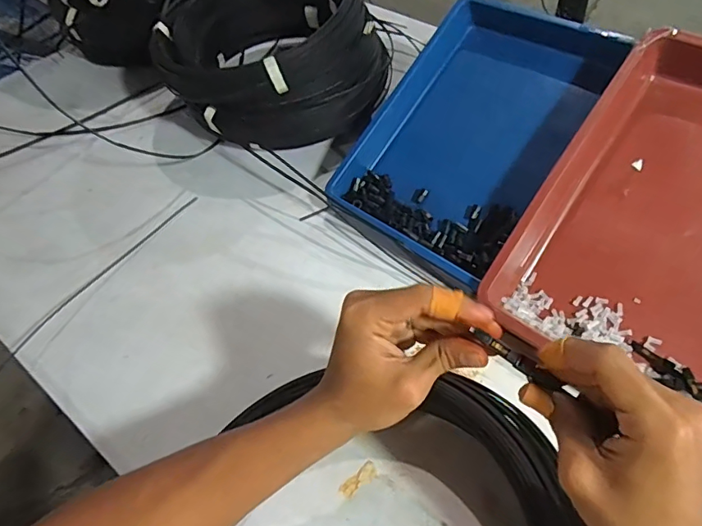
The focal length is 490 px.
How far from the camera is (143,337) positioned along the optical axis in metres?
0.534

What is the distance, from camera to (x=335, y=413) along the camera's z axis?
12.31 inches

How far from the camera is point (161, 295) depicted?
56.3cm

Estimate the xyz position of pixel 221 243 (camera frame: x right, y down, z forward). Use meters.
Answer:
(-0.146, -0.023, 0.591)

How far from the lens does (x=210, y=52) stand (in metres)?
0.736

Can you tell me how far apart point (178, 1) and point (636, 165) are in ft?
2.057

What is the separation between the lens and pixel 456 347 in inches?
11.87

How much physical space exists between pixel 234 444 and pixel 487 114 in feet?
1.471

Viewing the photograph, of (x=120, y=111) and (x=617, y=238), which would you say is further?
(x=120, y=111)

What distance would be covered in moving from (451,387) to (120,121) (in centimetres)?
62.6

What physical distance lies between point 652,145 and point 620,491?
0.390m

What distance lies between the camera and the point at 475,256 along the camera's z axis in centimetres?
51.7

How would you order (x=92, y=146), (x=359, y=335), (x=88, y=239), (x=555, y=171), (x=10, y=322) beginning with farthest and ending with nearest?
(x=92, y=146) > (x=88, y=239) > (x=10, y=322) > (x=555, y=171) > (x=359, y=335)

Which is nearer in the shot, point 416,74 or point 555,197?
point 555,197

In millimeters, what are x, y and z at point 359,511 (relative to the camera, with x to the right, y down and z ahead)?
(9, 201, 401)

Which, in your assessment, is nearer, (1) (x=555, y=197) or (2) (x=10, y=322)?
(1) (x=555, y=197)

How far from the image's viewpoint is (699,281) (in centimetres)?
43.0

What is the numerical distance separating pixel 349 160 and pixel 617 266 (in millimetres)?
319

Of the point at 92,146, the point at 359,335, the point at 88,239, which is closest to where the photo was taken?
the point at 359,335

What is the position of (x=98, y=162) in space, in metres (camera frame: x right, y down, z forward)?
(-0.338, -0.136, 0.710)

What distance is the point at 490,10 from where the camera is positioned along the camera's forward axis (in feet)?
1.930

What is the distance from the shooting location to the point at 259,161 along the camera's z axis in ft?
2.251

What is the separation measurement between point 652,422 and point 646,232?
31.1 centimetres
